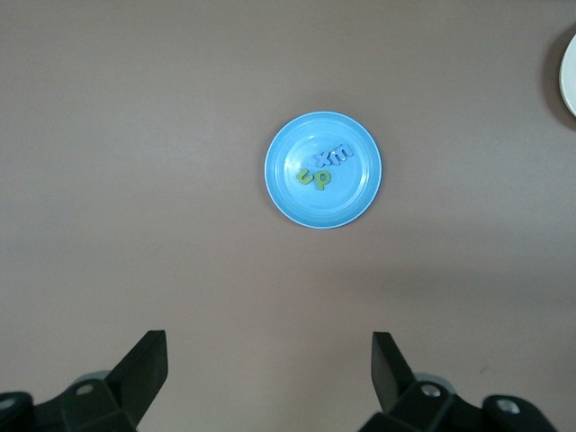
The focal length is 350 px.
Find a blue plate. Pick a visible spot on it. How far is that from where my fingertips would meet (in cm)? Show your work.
Where the fingertips would meet: pixel (268, 351), depth ≈ 16.4 cm
Blue plate: pixel (288, 193), depth ≈ 62.0 cm
Forward = object depth − fingertip depth = 62.0 − 16.4 = 45.6 cm
Right of the fingertips ≈ 0.6 cm
Down from the fingertips ≈ -10.8 cm
Distance = √(forward² + right² + down²) = √(45.6² + 0.6² + (-10.8)²) = 46.9 cm
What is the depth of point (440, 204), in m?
0.62
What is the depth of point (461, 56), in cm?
59.1
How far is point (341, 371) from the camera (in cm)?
65.7
